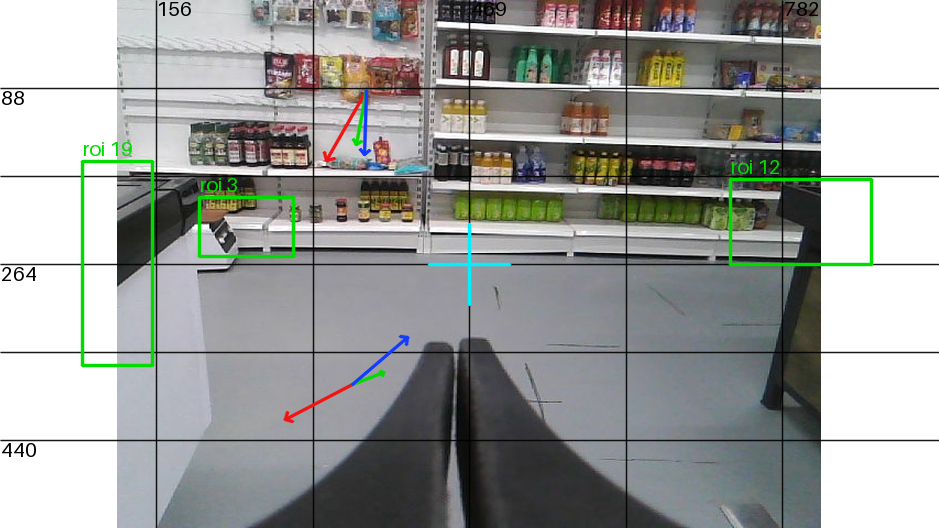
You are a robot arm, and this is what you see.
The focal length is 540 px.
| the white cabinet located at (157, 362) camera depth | 3 ft |
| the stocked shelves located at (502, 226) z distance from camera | 11 ft |
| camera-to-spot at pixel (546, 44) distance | 11 ft |
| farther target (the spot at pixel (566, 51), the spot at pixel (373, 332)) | the spot at pixel (566, 51) |
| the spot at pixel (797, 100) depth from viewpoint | 11 ft |
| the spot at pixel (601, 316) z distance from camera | 8 ft |
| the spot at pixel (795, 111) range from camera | 12 ft |
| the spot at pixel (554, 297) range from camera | 9 ft |
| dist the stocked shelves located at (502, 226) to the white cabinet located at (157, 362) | 9 ft |
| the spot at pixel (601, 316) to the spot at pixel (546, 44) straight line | 6 ft |
